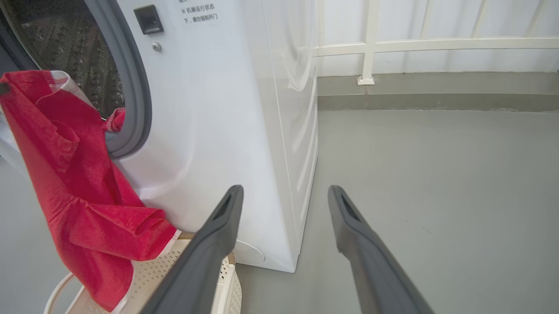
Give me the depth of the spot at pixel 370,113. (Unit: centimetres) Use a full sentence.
From the lens, the spot at pixel 370,113 is about 103.9 cm away.

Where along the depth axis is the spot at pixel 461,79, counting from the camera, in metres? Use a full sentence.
The spot at pixel 461,79 lies at roughly 1.018 m from the camera.

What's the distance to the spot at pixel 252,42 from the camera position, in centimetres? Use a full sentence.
The estimated depth of the spot at pixel 252,42 from the camera is 18.0 cm.

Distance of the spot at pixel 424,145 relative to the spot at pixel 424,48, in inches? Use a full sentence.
Measured in 3D, the distance from the spot at pixel 424,48 to the spot at pixel 424,145 is 19.6 in.

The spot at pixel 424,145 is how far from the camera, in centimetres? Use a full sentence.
Seen from the camera, the spot at pixel 424,145 lies at a depth of 79.5 cm.

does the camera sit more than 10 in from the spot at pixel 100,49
yes

